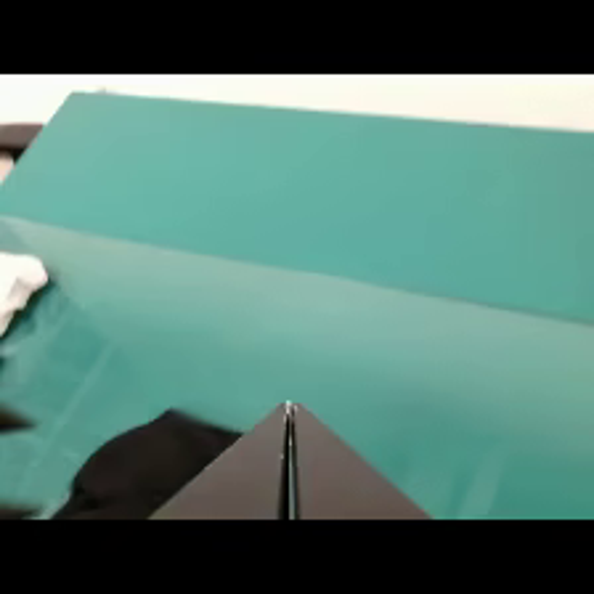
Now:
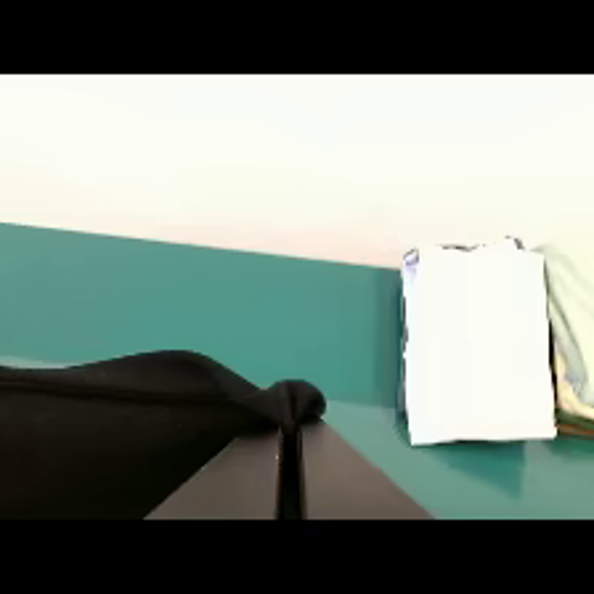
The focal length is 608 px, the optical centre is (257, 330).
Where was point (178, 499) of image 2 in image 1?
on the gripper
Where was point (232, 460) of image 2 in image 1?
on the gripper
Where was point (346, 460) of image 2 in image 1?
on the gripper
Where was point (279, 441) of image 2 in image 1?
on the gripper
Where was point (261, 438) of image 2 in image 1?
on the gripper
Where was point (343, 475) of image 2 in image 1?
on the gripper
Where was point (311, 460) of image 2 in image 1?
on the gripper
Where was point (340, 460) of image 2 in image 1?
on the gripper
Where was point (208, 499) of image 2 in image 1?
on the gripper
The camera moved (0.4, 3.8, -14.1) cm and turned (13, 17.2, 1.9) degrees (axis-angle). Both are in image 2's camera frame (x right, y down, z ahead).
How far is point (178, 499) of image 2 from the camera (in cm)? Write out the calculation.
In image 1: it moves with the camera, so can't triangulate
Depth ~ 11.0 cm
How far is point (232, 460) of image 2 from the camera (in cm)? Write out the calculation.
In image 1: it moves with the camera, so can't triangulate
Depth ~ 12.9 cm
